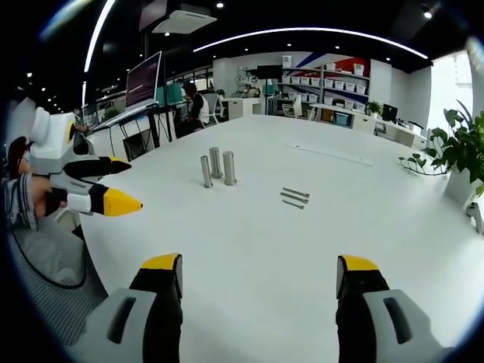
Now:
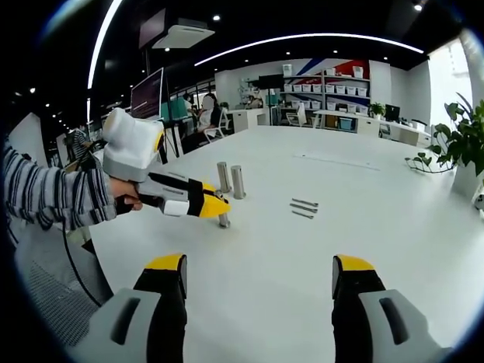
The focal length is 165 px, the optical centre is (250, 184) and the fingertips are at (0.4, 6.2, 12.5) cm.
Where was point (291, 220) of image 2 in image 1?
[282, 209]
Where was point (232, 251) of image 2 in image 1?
[222, 239]
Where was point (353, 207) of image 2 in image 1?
[344, 200]
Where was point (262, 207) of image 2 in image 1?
[253, 194]
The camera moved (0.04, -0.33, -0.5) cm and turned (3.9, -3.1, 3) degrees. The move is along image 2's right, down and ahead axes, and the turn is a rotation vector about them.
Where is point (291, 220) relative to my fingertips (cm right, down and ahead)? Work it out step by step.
Match in image 1: (282, 209)
Lens distortion: small
Without the rotation = (282, 209) rotated by (-3.9, 3.1, -3) degrees = (293, 219)
Shift in x = 293 - 291 = 2 px, too small to triangulate
Depth ≈ 25.8 cm
Right of the camera ≈ 6.7 cm
Down from the camera ≈ 5.7 cm
From the fingertips = (right, down, depth) - fingertips = (6.7, 5.7, 25.8) - (0.4, 6.2, 12.5) = (6.3, -0.5, 13.3) cm
Between the fingers? no
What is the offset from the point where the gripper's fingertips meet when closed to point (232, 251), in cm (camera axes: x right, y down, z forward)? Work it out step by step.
Match in image 1: (222, 239)
Lens distortion: small
Without the rotation = (222, 239) rotated by (-3.9, 3.1, -3) degrees = (234, 253)
Shift in x = 234 - 232 = 2 px, too small to triangulate
Depth ≈ 21.2 cm
Right of the camera ≈ -2.5 cm
Down from the camera ≈ 9.1 cm
From the fingertips = (right, down, depth) - fingertips = (-2.5, 9.1, 21.2) - (0.4, 6.2, 12.5) = (-2.9, 2.9, 8.7) cm
Between the fingers? no
